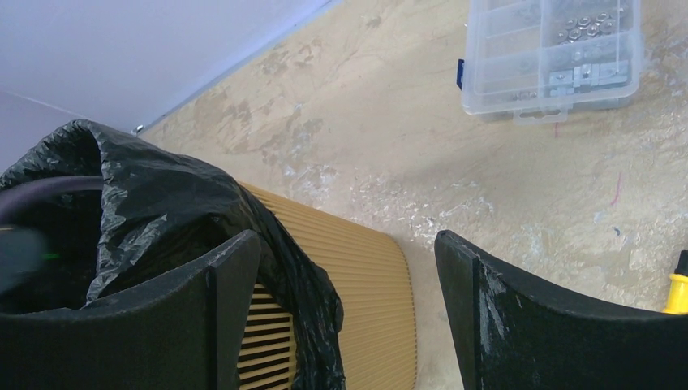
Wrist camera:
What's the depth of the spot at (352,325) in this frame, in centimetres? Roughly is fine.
28 centimetres
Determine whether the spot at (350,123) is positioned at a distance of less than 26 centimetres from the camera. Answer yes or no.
No
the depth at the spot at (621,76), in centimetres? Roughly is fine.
27 centimetres
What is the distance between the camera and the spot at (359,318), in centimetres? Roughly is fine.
29 centimetres
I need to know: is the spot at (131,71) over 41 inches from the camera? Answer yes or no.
No
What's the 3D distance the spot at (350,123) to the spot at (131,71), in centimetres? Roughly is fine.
52 centimetres
